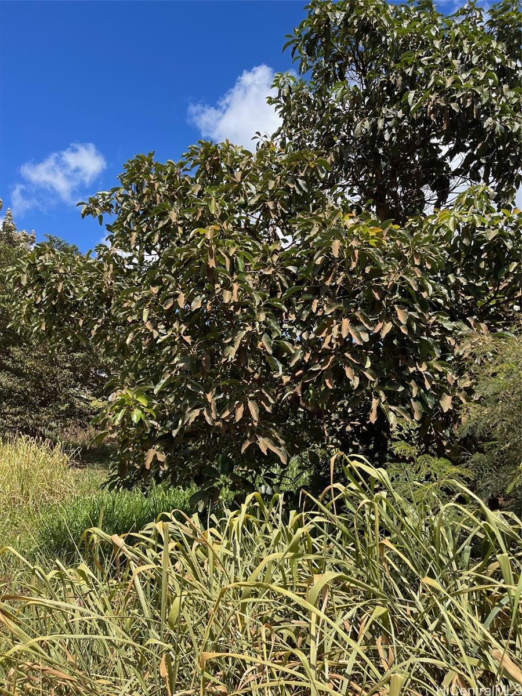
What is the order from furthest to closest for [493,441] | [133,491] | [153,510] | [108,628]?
[133,491]
[153,510]
[493,441]
[108,628]

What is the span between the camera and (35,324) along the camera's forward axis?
14.3 feet

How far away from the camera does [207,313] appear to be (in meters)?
2.92

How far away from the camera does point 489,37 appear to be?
3.44m

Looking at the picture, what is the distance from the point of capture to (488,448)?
2395mm

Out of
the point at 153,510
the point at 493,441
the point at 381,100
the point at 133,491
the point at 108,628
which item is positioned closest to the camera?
the point at 108,628

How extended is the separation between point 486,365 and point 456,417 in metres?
0.44

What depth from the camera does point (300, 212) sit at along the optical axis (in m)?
3.48

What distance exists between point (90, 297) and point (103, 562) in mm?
2090

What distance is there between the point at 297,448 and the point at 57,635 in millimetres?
1995

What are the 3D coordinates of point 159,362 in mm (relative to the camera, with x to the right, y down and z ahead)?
(-720, 105, 3342)

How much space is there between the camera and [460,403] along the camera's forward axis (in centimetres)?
269

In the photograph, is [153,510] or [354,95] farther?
[153,510]

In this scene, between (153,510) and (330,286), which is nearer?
(330,286)

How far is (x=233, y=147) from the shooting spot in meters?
3.75

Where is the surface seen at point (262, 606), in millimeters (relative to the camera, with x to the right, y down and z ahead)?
(5, 938, 1705)

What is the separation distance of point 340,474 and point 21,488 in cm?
389

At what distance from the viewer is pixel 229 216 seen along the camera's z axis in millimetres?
3139

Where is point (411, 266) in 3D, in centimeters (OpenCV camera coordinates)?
(80, -43, 251)

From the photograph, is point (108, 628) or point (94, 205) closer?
point (108, 628)

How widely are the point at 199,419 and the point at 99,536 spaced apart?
925 mm

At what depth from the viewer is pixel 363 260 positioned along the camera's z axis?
253cm

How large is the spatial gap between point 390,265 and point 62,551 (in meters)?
3.11
